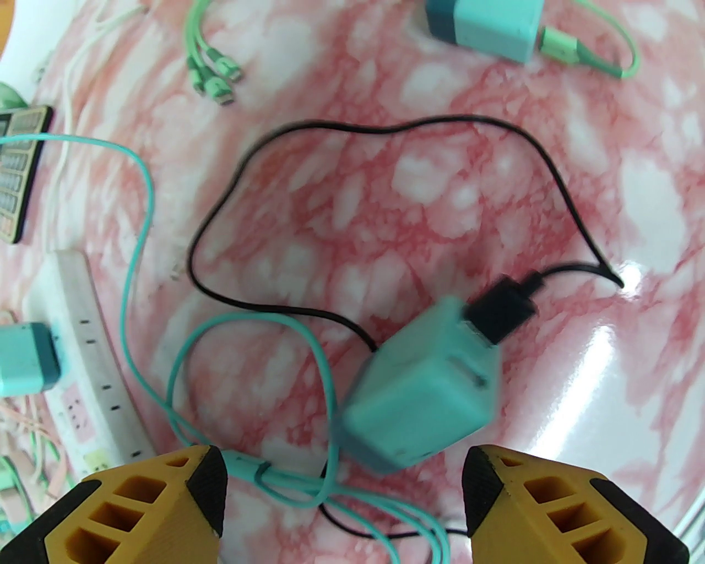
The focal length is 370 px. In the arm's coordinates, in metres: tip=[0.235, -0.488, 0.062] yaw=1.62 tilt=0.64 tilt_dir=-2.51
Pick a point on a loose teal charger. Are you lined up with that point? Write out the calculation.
Loose teal charger: pixel (423, 380)
Spot straight below the gripper: (334, 443)
Offset right in the picture ≈ 0.027 m
Offset up in the picture ≈ 0.023 m
Picture right, in the arm's axes = (cos(yaw), sin(yaw)) = (cos(1.62), sin(1.62)) = (-0.049, 0.999)
Picture up, in the arm's axes = (-sin(yaw), cos(yaw)) = (-0.999, -0.049)
Move = offset right × picture right + offset up × picture up = 0.027 × (-0.049, 0.999) + 0.023 × (-0.999, -0.049) = (-0.024, 0.026) m
Goal = tip + move = (0.235, -0.488) + (-0.024, 0.026) = (0.211, -0.462) m
Length of the move = √((-0.024)² + 0.026²) = 0.035 m
Lined up (within 0.02 m)? 0.035 ≥ 0.02, so no
